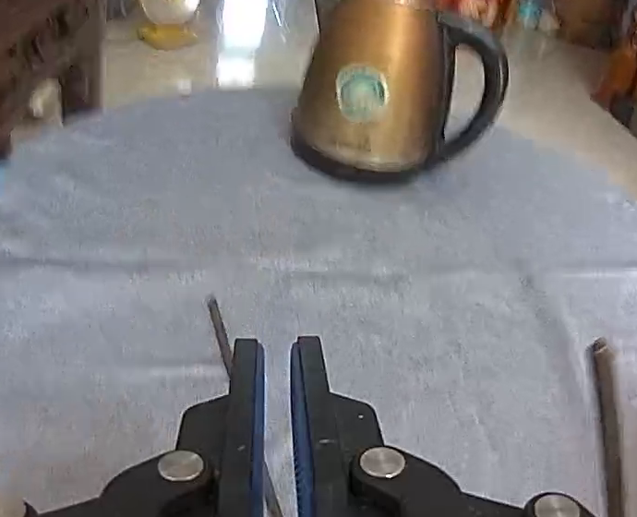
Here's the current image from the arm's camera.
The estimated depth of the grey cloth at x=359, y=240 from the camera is 51.6 cm.
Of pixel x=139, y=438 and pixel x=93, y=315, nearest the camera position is pixel x=139, y=438.
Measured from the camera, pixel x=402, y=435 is 35.8 cm away.
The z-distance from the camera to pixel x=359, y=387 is 38.4 cm.
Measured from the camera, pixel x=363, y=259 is 49.2 cm away.
